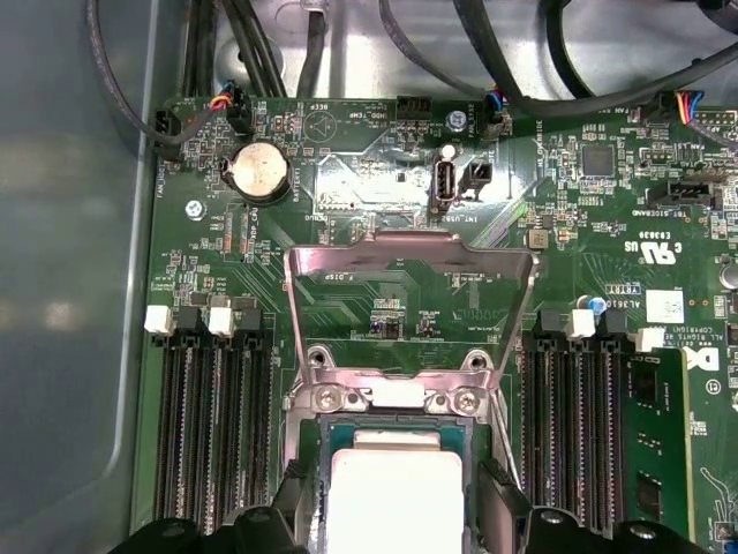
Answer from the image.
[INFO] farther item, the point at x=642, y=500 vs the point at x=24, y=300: The point at x=642, y=500.
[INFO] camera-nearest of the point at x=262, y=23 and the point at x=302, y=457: The point at x=302, y=457.
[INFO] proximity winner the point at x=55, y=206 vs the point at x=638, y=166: The point at x=55, y=206.
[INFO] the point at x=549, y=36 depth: 18.0 cm.
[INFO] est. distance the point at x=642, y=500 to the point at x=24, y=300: 18.3 cm.
